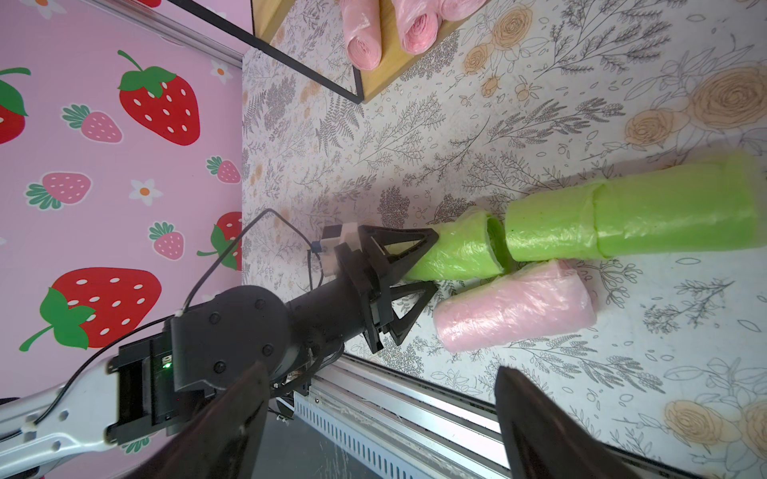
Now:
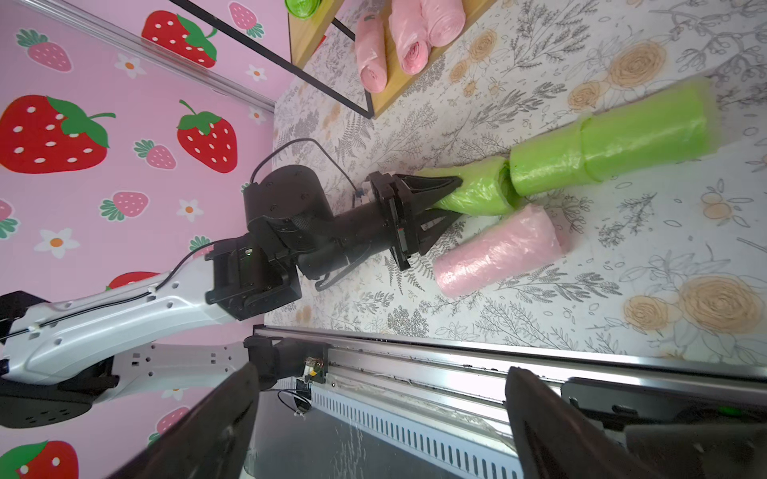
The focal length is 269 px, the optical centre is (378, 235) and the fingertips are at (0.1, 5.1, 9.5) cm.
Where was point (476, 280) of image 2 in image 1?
[486, 340]
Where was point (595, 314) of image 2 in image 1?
[627, 406]
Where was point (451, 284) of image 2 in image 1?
[454, 341]
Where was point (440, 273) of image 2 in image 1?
[443, 327]
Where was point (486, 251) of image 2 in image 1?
[499, 312]
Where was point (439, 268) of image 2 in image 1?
[441, 321]
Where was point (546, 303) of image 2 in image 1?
[567, 378]
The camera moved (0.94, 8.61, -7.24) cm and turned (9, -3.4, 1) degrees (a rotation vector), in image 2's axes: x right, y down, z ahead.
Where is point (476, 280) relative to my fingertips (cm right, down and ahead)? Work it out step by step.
Match in image 1: (486, 340)
Lens distortion: small
Corrected for the turn = (486, 340) rotated by (-9, 3.4, -1) degrees = (517, 394)
Disparity in y = 394 - 280 = 114 px
Pixels from centre = 394 - 235 = 159 px
Depth = (focal length · move down - pixels from centre · move ahead) / disparity = (269 · 8.61 - 159 · (-7.24)) / 114 = (2316.09 - (-1151.16)) / 114 = 3467.25 / 114 = 30.4 cm
Right of the camera ≈ 11.1 cm
Down from the camera ≈ 4.8 cm
Offset = (right, down, depth) - fingertips = (11.1, 4.8, 30.4) - (0.1, 5.1, 9.5) = (11.0, -0.3, 20.9) cm
Would the fingertips close on that exact spot? no
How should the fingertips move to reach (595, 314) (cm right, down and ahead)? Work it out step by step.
Match in image 1: (627, 406)
Lens distortion: small
Corrected for the turn = (627, 406) rotated by (-9, 3.4, -1) degrees = (699, 482)
Disparity in y = 482 - 314 = 168 px
Pixels from centre = 482 - 235 = 247 px
Depth = (focal length · move down - pixels from centre · move ahead) / disparity = (269 · 8.61 - 247 · (-7.24)) / 168 = (2316.09 - (-1788.28)) / 168 = 4104.37 / 168 = 24.4 cm
Right of the camera ≈ 19.8 cm
Down from the camera ≈ 6.8 cm
Offset = (right, down, depth) - fingertips = (19.8, 6.8, 24.4) - (0.1, 5.1, 9.5) = (19.7, 1.7, 14.9) cm
Would the fingertips close on that exact spot? no
